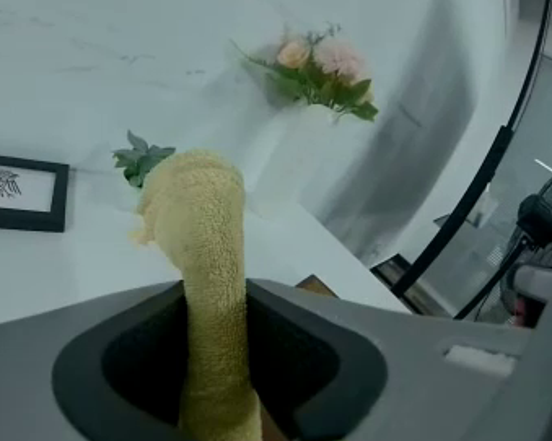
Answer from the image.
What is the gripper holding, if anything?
It is holding a yellow cloth.
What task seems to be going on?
The gripper seems to be moving or wiping with a cloth near a white surface.
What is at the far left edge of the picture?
A black-framed picture
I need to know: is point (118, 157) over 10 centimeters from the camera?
Yes.
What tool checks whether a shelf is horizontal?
A spirit level
